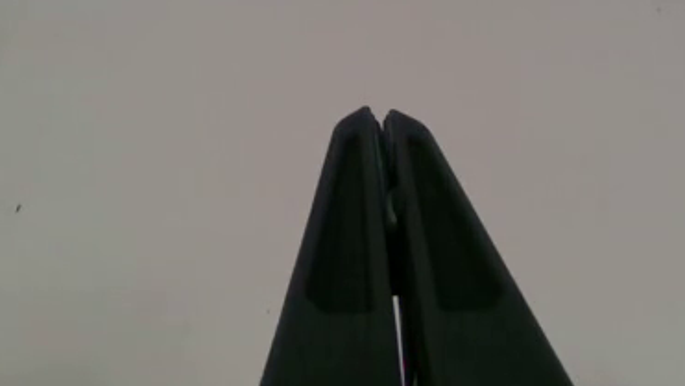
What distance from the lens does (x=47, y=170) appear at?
1.398 ft

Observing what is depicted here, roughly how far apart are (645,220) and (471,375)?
38.4 centimetres

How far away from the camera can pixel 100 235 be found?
0.393 meters

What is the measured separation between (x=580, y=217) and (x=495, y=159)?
0.233 ft

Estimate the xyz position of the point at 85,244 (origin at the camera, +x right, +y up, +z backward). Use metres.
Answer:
(-0.164, -0.033, -0.388)

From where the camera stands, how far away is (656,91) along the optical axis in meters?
0.491

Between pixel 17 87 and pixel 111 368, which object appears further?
pixel 17 87

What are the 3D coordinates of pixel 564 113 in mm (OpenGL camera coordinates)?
(174, 63, -471)

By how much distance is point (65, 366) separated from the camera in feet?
1.112

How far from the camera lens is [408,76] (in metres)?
0.500

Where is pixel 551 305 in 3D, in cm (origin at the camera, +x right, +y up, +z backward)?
(12.3, -6.6, -36.1)

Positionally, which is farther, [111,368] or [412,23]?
[412,23]

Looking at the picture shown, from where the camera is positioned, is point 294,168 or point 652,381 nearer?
point 652,381

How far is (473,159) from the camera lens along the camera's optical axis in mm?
438

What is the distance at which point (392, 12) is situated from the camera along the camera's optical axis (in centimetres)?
56.1

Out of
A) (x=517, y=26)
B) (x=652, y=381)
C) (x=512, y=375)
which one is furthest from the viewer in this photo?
(x=517, y=26)

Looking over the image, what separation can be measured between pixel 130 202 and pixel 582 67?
38.1cm

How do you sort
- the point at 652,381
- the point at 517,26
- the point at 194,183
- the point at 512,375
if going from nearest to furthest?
the point at 512,375
the point at 652,381
the point at 194,183
the point at 517,26

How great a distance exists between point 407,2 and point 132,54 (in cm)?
25.9

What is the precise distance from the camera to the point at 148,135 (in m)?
0.450

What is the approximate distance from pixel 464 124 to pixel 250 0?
9.81 inches

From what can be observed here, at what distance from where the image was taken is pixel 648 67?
0.511m

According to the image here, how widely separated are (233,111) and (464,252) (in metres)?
0.405
